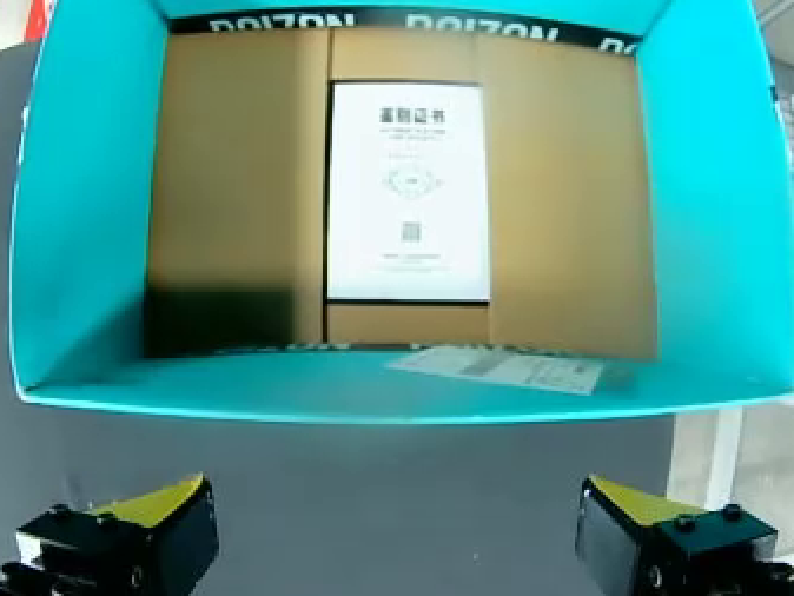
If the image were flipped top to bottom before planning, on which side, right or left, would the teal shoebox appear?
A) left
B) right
A
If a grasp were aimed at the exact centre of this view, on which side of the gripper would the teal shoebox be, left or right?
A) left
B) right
A
